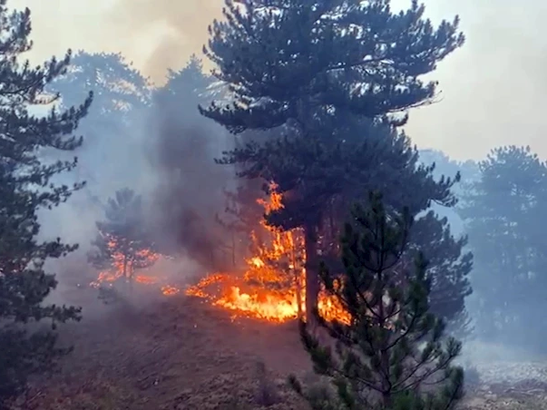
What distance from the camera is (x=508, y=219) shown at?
4055 cm

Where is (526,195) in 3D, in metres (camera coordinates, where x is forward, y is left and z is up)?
(40.52, -18.02, 0.68)

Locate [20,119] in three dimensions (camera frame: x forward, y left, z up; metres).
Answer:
(17.21, 7.68, 2.60)

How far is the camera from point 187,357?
18.2 m

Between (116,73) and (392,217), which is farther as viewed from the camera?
(116,73)

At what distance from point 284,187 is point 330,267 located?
2.98m

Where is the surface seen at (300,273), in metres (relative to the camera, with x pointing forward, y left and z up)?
(21.19, -1.02, -2.55)

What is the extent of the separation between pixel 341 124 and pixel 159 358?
33.2ft

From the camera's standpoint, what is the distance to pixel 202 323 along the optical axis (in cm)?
2113

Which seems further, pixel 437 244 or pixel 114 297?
pixel 114 297

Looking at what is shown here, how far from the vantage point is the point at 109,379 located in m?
17.4

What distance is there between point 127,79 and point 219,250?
39459 mm

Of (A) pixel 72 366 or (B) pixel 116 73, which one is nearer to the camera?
(A) pixel 72 366

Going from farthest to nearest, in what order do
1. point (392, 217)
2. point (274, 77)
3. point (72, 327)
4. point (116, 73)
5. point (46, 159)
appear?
point (116, 73) > point (46, 159) > point (72, 327) > point (274, 77) > point (392, 217)

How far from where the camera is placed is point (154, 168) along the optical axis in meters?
43.7

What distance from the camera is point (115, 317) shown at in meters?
23.3

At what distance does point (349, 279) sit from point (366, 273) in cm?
27

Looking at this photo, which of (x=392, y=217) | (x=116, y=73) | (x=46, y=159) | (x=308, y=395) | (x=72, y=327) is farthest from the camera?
(x=116, y=73)

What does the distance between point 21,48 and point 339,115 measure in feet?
35.0

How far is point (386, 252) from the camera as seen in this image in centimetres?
852

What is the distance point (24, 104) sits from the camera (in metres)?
18.1

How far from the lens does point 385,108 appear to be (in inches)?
753

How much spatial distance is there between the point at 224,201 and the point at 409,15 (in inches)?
707
